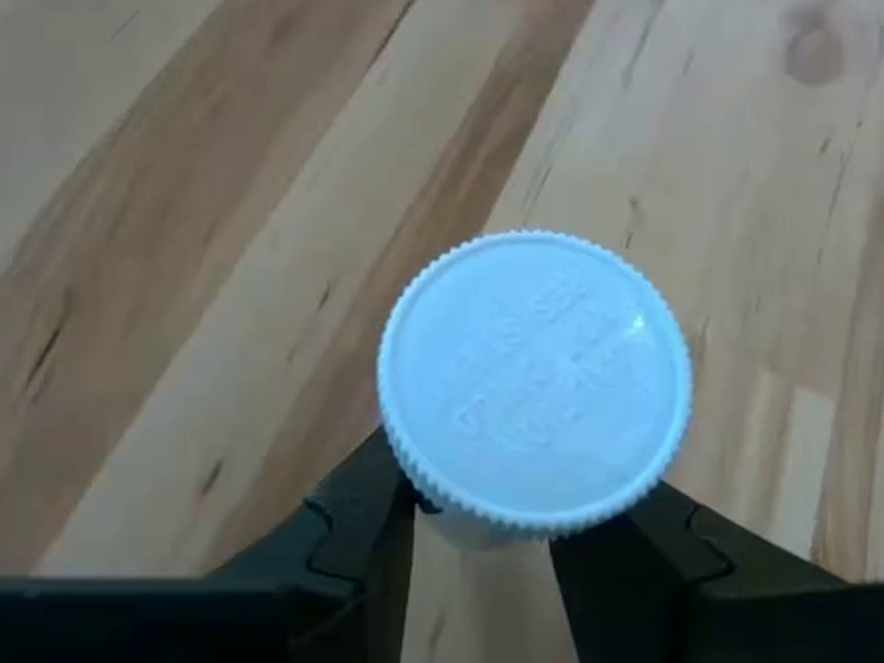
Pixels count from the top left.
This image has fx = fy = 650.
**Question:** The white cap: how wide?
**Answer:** 1.2 inches

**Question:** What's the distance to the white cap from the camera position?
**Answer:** 2.5 inches

